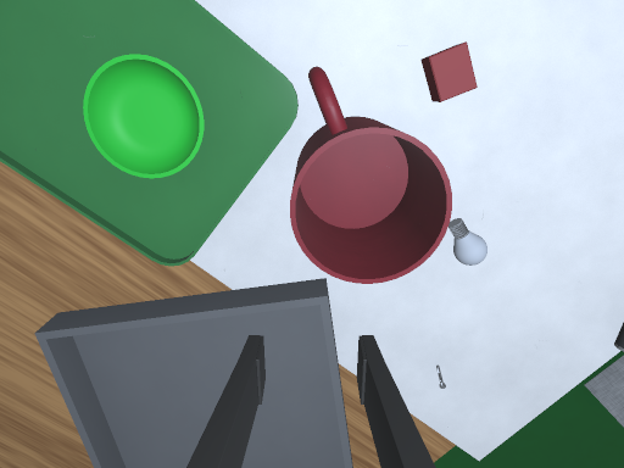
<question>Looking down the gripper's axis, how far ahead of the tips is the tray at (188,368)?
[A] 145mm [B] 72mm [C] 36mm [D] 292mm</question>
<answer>[A]</answer>
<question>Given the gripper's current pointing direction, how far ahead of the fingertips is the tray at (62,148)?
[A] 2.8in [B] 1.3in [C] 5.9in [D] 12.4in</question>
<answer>[C]</answer>
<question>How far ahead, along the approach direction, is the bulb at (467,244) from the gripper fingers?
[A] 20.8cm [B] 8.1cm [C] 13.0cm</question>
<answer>[C]</answer>
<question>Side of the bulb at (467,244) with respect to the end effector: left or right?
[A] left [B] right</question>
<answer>[B]</answer>
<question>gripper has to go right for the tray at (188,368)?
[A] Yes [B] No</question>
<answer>[B]</answer>
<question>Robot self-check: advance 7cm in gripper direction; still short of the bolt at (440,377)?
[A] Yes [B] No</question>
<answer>[A]</answer>
